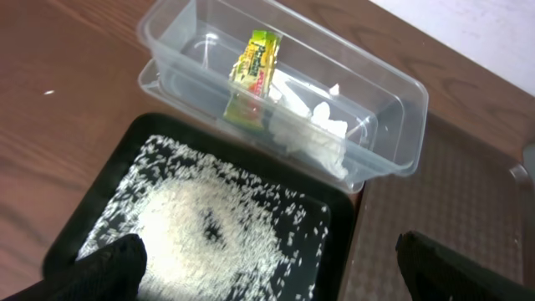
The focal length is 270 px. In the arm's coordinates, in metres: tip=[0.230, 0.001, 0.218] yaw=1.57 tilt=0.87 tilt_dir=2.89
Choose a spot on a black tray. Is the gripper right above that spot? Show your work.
Black tray: pixel (153, 124)
Where the gripper would land: (207, 254)
Gap right in the picture ~ -0.076 m
Gap up in the picture ~ 0.139 m
Picture right, in the arm's axes = (cos(yaw), sin(yaw)) = (cos(1.57), sin(1.57)) = (0.001, 1.000)
Picture up, in the arm's axes = (-sin(yaw), cos(yaw)) = (-1.000, 0.001)
Move = gap right * picture right + gap up * picture up = -0.076 * (0.001, 1.000) + 0.139 * (-1.000, 0.001) = (-0.139, -0.076) m
New position = tip + move = (0.230, 0.001) + (-0.139, -0.076) = (0.091, -0.075) m
Distance to move = sqrt((-0.139)**2 + (-0.076)**2) = 0.158 m
Lined up (within 0.02 m)? 0.158 >= 0.02, so no
